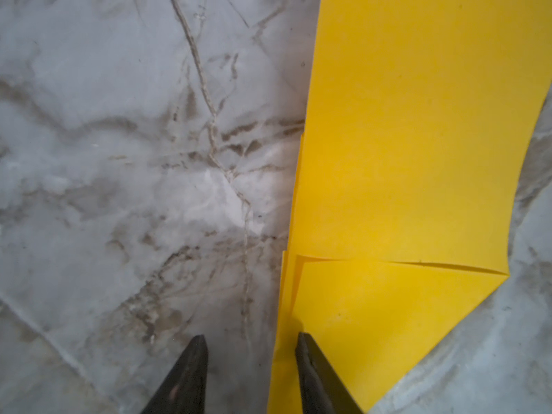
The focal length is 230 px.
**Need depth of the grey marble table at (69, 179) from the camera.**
About 3.6 inches.

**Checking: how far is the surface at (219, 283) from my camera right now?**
The camera is 3.8 inches from the surface at (219, 283).

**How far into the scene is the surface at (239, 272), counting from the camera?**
The depth is 3.8 inches.

